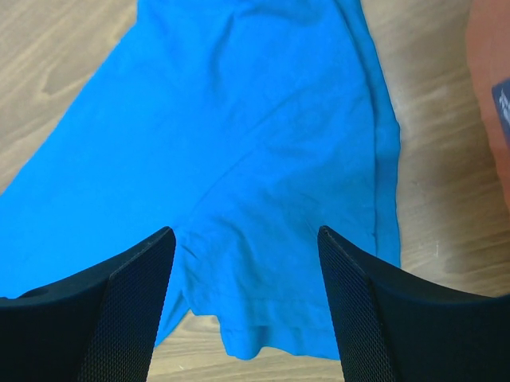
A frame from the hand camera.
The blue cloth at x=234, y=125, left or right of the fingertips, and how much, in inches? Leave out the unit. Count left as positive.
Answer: 0.5
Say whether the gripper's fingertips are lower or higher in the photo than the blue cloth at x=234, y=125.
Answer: lower
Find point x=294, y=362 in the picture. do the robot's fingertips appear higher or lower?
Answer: higher
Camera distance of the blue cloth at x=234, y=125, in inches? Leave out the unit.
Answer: 10.1
